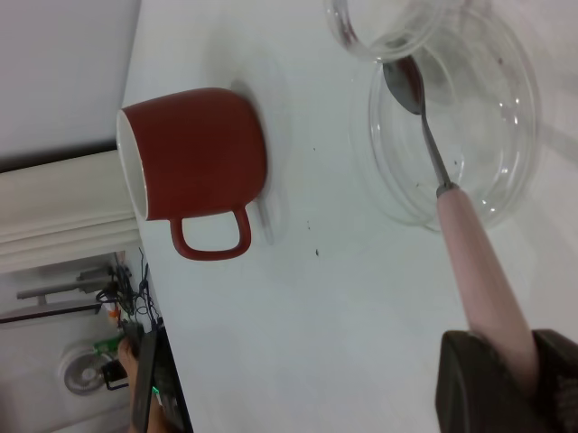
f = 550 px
> What depth would a depth sensor at the camera report for the point at <78, 179>? A rough figure will do.
96 cm
> Which object lies further away from the lens, the point at <329, 29> or the point at <43, 112>?
the point at <43, 112>
> What distance is the point at <130, 359> from the camera at? A rough figure will do.
209 cm
> Estimate depth: the point at <480, 344>. A rough figure will do.
11 cm
> Determine whether the point at <446, 377> is located at a distance greater than 30 cm from the camera.
nope
> Depth estimate for the point at <412, 287>, please. A rough figure will do.
27 cm
> Q: distance between the point at <43, 112> and the point at <329, 29>? A rough figure will do.
67 cm
